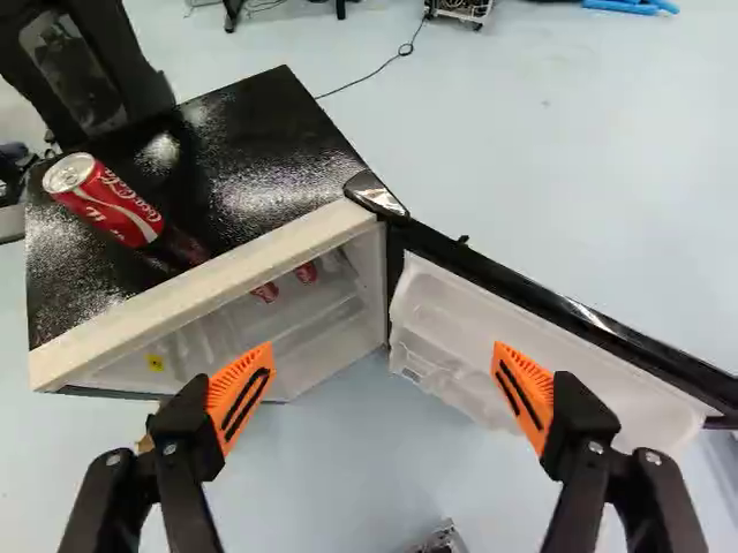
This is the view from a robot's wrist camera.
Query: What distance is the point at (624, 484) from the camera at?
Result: 0.102m
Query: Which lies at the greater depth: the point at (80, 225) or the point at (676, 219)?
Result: the point at (676, 219)
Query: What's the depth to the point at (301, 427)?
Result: 0.973m
